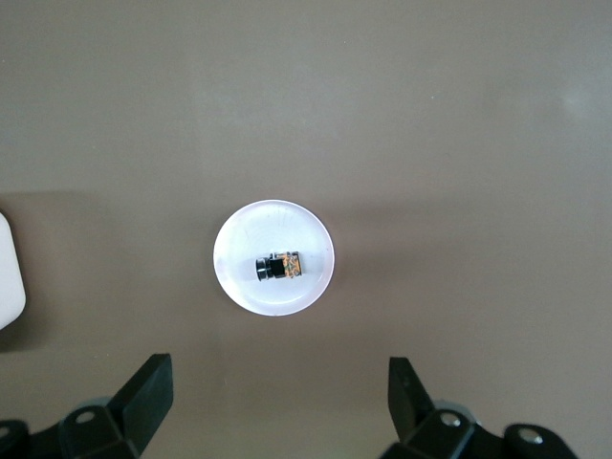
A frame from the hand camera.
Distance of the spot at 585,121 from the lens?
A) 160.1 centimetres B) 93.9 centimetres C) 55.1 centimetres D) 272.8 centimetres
C
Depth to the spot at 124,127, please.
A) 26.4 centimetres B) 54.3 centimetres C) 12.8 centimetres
B
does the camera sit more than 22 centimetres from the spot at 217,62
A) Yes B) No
A
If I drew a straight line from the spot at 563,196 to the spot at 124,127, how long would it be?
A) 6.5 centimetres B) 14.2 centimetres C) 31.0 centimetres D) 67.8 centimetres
D
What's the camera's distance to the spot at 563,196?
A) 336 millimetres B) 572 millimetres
B
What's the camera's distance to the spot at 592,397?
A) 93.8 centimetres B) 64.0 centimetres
B
